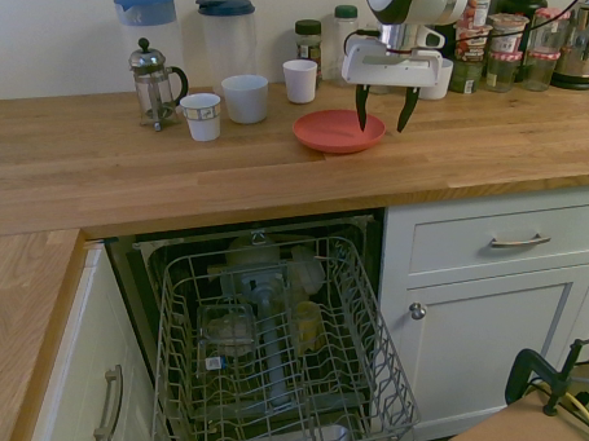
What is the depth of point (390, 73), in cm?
99.3
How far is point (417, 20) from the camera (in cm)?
83.4
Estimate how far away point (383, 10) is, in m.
0.805
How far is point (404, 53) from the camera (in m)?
0.964
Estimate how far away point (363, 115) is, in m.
1.039
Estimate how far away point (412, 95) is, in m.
1.037
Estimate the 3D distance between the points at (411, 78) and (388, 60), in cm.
6.0
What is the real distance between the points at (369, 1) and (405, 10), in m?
0.063
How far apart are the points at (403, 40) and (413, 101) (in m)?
0.139
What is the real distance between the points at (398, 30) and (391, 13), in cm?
13.1
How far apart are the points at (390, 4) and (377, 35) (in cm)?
16.8
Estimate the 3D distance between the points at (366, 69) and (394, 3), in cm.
19.4
